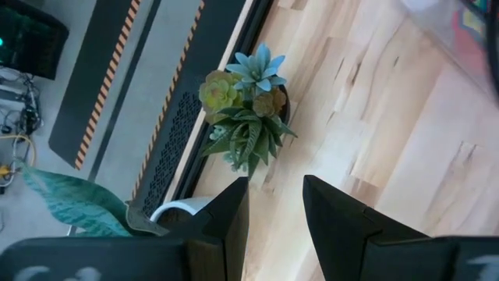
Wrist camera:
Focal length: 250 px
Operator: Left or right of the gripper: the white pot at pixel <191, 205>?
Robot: Left
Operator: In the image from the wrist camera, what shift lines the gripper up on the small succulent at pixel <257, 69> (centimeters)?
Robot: Left 0.5 centimeters, then up 3.8 centimeters
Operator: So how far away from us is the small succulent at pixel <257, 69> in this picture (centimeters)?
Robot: Roughly 25.7 centimeters
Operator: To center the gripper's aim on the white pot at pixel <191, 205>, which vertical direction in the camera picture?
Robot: Down
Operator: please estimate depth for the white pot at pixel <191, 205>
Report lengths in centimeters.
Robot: Roughly 30.2 centimeters
